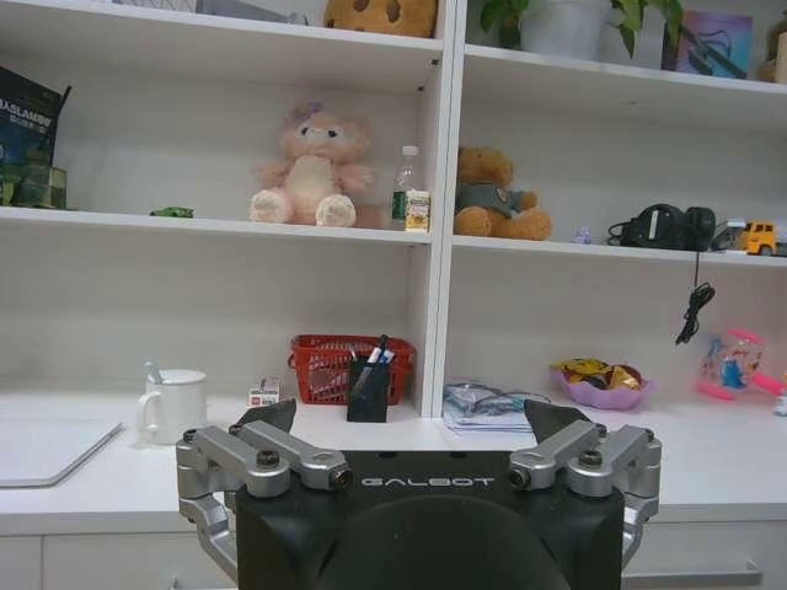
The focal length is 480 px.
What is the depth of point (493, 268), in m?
1.154
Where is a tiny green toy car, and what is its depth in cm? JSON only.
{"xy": [174, 213], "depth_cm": 88.1}
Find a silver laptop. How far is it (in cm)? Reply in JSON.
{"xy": [49, 449], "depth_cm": 65.0}
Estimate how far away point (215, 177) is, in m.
1.058
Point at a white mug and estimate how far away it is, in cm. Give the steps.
Location: (174, 403)
Opposite edges: (172, 370), (172, 443)
Apparent size = 443 - 370 = 73 px
Actual size ~ 10.8 cm
Depth = focal length * actual size / apparent size = 480 * 10.8 / 73 = 71.0 cm
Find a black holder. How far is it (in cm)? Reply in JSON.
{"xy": [367, 385], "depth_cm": 86.1}
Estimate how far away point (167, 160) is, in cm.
104.3
